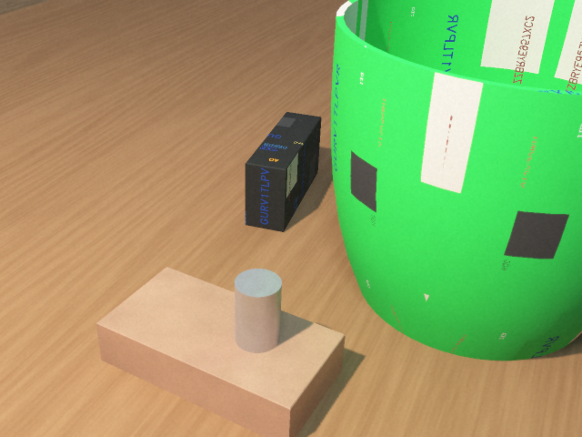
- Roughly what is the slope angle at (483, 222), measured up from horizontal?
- 87°
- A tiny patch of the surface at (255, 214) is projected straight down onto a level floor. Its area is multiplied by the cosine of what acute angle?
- 90°
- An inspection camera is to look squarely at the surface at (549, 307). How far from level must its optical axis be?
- 11°
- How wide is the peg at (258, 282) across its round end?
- 25 mm
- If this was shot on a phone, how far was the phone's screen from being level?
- 59°
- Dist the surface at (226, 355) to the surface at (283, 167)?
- 172 mm
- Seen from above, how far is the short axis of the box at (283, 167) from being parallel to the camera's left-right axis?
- 15°
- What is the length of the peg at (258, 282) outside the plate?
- 38 mm
